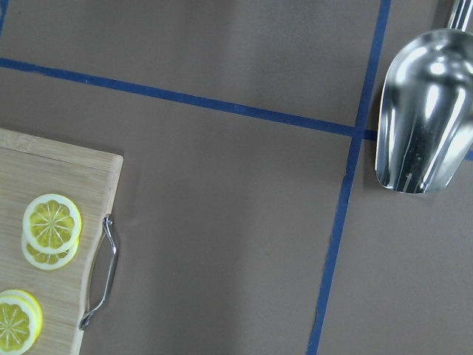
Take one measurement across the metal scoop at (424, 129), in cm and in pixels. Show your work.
True size ≈ 14.3 cm
Opposite edges: (424, 33), (424, 191)
Apparent size = 191 − 33 = 158 px
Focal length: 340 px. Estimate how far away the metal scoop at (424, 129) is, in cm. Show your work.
Depth = focal length × true size ÷ apparent size = 340 × 14.3 ÷ 158 = 30.8 cm
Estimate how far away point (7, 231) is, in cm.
34.7
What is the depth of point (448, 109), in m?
0.31
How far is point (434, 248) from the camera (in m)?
0.34
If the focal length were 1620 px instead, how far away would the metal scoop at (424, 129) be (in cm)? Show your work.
Depth = focal length × true size ÷ apparent size = 1620 × 14.3 ÷ 158 = 146.6 cm
